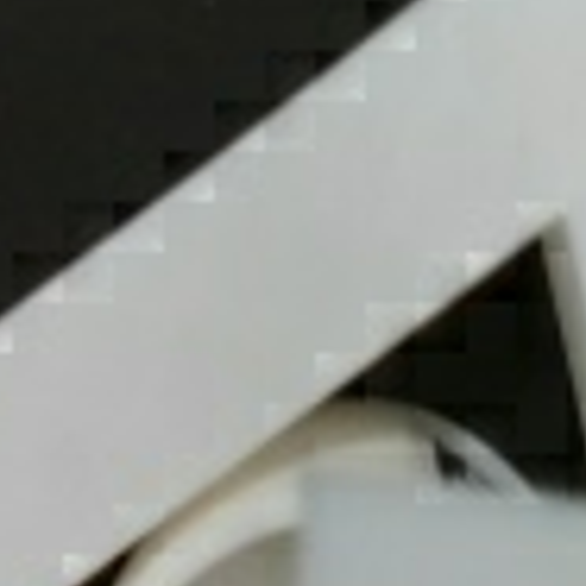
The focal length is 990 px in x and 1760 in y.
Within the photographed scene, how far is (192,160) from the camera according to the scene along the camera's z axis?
15.1 centimetres

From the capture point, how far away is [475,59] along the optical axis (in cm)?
11.9

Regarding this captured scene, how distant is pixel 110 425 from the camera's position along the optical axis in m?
0.12

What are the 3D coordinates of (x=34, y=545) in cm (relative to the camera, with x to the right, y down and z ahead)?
(-3.1, 1.7, 12.6)

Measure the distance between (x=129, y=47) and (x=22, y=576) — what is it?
4.7 centimetres

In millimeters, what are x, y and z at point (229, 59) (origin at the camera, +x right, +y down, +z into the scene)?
(-9, -19, 150)

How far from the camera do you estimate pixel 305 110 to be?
121mm

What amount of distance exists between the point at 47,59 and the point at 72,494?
43 millimetres

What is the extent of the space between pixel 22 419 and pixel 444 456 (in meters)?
0.06

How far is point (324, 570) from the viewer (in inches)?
2.50

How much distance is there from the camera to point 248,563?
144 millimetres

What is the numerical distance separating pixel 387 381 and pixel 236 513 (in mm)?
35

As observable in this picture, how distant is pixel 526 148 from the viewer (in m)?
0.12

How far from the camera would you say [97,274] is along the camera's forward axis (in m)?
0.12

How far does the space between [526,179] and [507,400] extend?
3.5 cm

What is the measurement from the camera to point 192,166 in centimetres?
15.1

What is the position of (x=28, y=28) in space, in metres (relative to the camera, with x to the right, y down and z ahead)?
(-0.038, -0.021, 0.151)

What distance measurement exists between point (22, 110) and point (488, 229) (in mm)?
71
